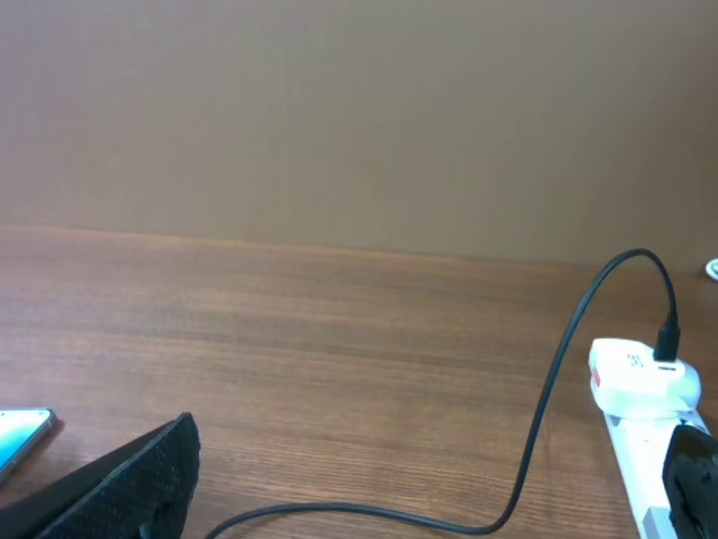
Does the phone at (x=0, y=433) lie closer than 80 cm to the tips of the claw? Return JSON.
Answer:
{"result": true}
